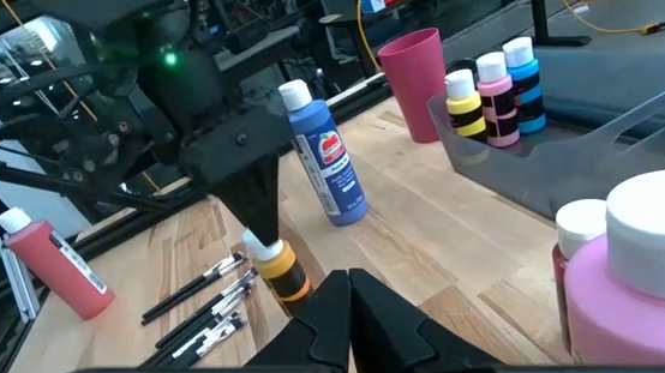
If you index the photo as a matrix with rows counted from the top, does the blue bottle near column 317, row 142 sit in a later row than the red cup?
yes
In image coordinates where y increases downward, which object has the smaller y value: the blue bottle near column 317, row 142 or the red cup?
the red cup
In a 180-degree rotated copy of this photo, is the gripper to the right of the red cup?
yes
